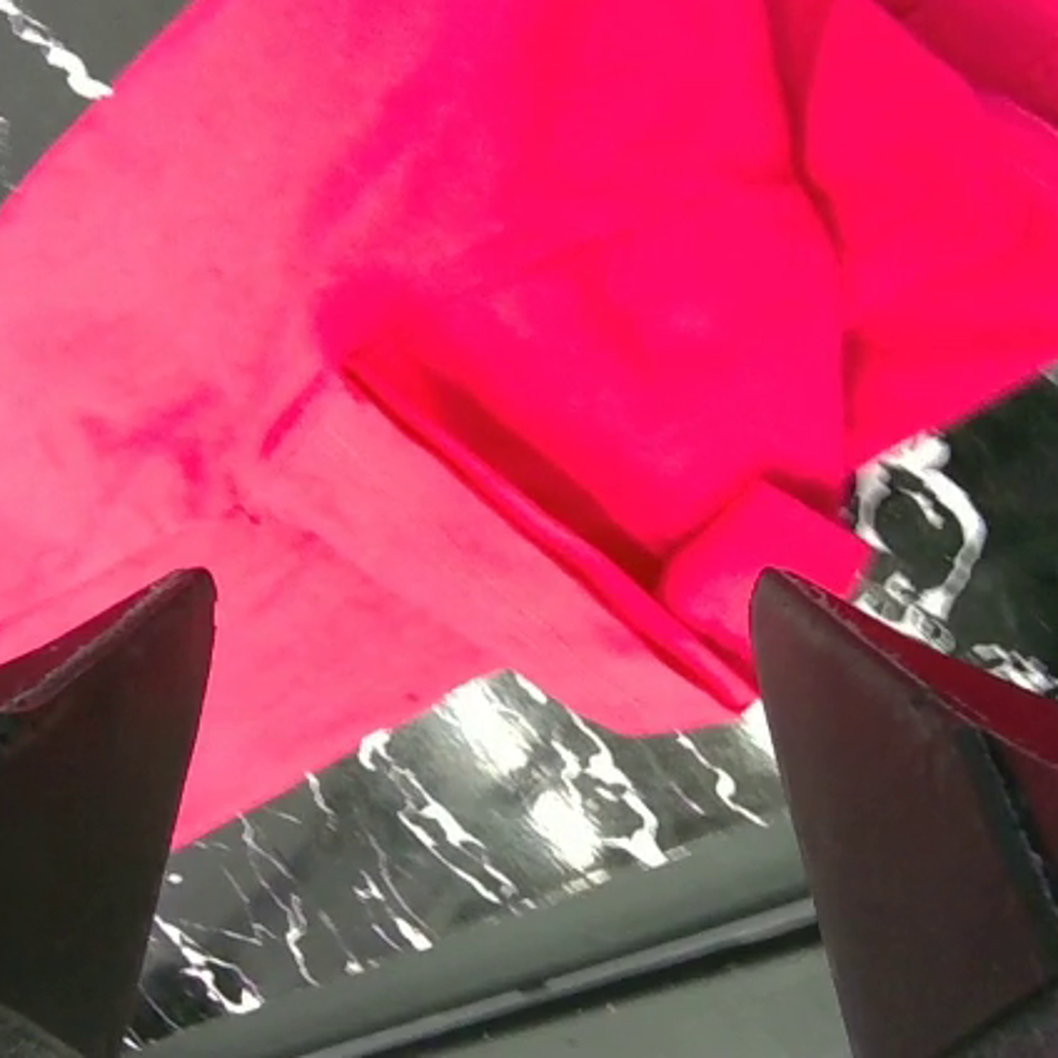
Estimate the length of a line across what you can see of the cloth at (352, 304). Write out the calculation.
Actual size ~ 24.3 cm
Edges: (134, 65), (727, 717)
Size in the image = sqrt((727 - 134)**2 + (717 - 65)**2) = 881 px
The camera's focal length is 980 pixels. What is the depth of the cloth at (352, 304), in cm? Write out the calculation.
Depth = focal length * actual size / size in the image = 980 * 24.3 / 881 = 27.0 cm
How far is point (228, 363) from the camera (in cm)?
29.7
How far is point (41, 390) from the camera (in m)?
0.332
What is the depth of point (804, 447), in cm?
23.2
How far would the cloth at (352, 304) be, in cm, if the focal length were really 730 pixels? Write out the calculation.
Depth = focal length * actual size / size in the image = 730 * 24.3 / 881 = 20.1 cm
